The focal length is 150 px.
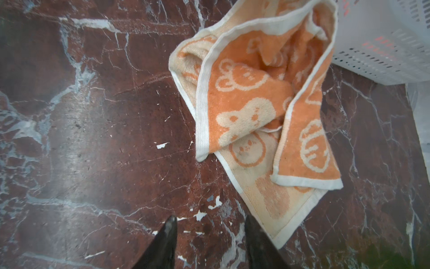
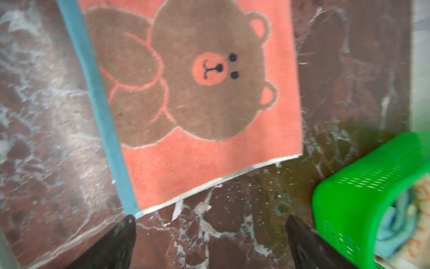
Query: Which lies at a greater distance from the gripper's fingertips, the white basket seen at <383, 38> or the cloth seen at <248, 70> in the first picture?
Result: white basket
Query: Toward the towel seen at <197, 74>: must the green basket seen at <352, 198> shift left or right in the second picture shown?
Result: left
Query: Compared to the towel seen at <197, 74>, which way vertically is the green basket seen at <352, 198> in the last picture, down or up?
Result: down
